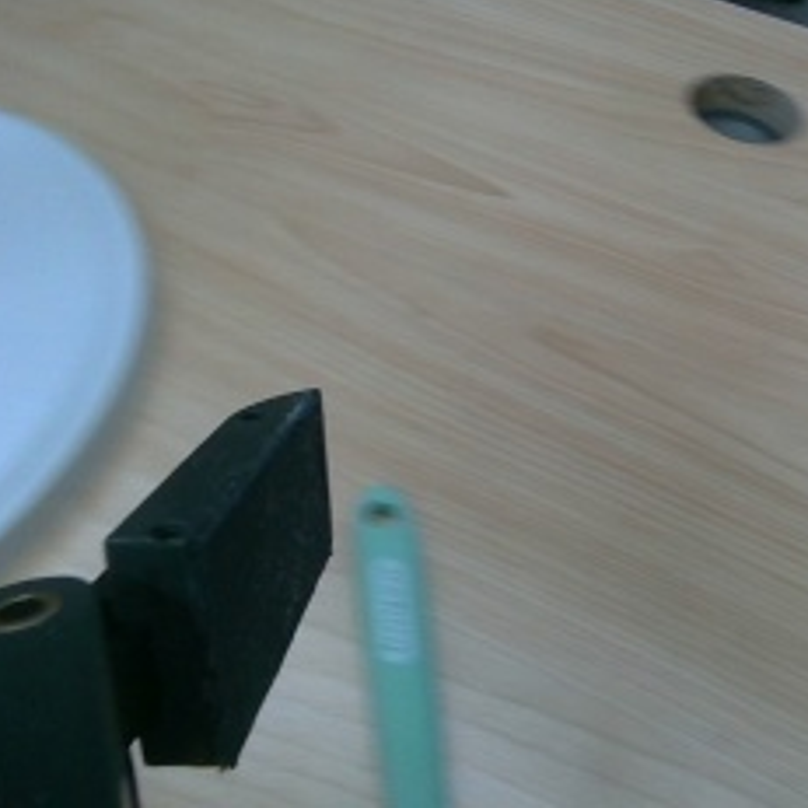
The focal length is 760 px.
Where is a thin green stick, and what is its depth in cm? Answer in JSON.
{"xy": [397, 641], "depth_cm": 16.9}
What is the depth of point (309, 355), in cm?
21.9
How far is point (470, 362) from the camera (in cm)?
22.3
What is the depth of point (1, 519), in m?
0.170
